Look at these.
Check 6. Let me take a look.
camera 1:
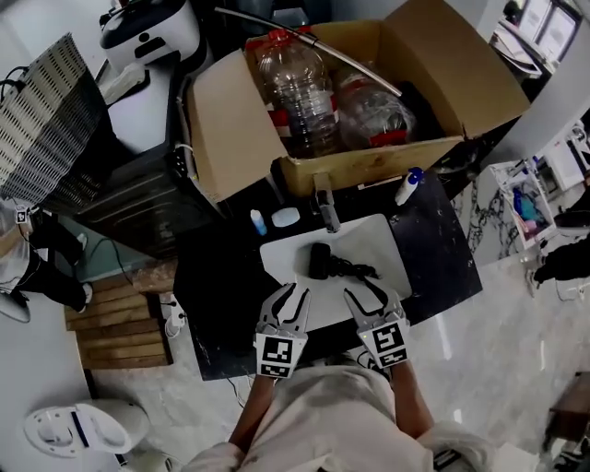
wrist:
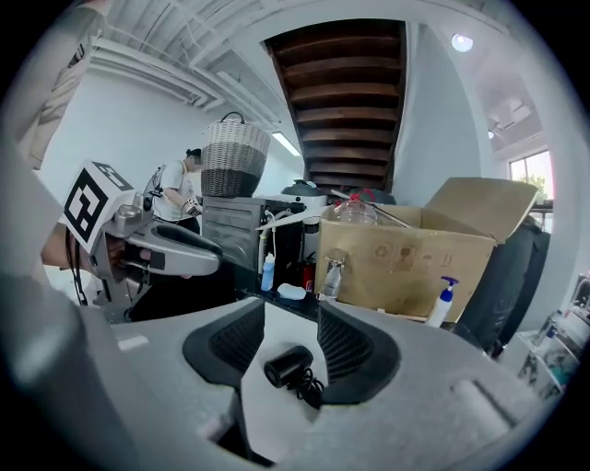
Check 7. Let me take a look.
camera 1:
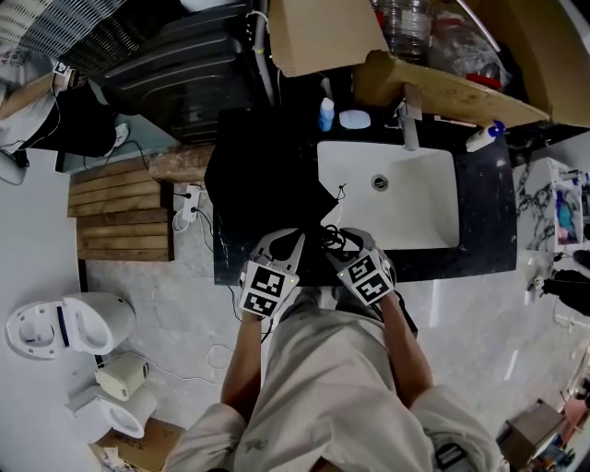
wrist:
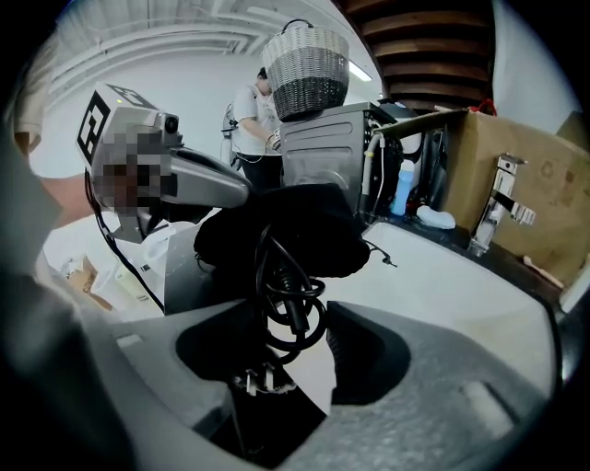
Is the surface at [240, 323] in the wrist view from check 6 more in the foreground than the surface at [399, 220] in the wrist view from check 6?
yes
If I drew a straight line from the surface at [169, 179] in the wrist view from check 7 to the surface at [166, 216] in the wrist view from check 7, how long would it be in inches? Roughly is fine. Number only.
3
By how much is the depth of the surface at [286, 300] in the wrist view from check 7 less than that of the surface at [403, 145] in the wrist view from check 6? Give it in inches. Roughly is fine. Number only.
46
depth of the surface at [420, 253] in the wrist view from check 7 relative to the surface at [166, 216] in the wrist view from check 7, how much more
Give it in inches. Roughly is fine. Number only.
2
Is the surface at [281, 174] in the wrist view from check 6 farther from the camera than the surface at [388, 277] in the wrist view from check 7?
yes
